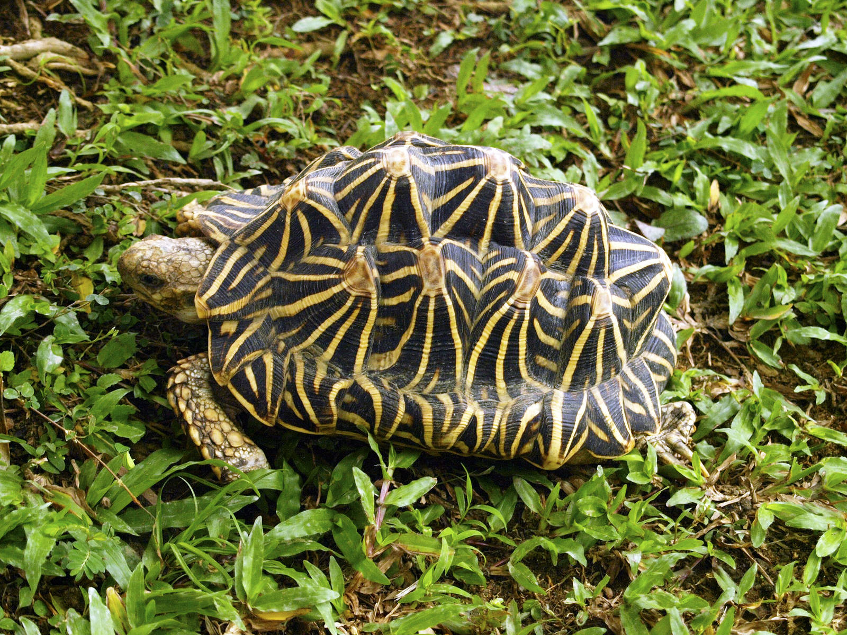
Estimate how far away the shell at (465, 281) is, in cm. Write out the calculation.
Edge pixels: (201, 281), (675, 350)
Actual size ≈ 24.6 cm
Apparent size = √((675 - 201)² + (350 - 281)²) = 479 px
Focal length ≈ 2200 px
Distance = focal length × actual size / apparent size = 2200 × 24.6 / 479 = 113.0 cm
